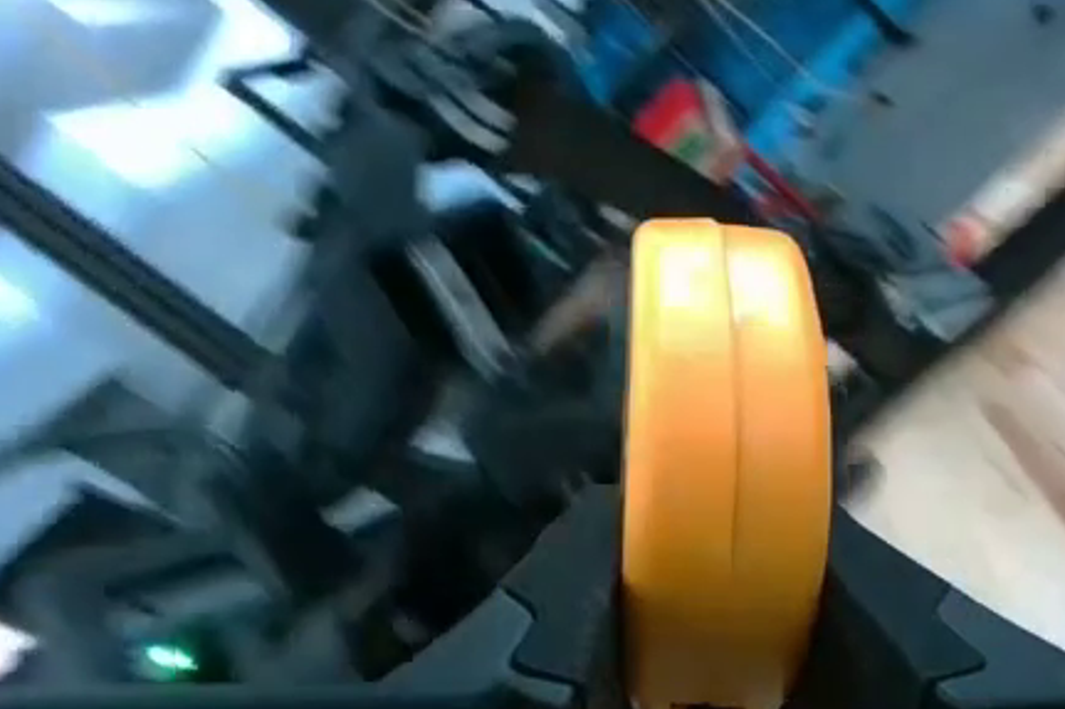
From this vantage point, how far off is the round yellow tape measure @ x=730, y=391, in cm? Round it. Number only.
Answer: 8
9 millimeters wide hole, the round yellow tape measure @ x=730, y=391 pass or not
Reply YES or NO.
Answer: NO
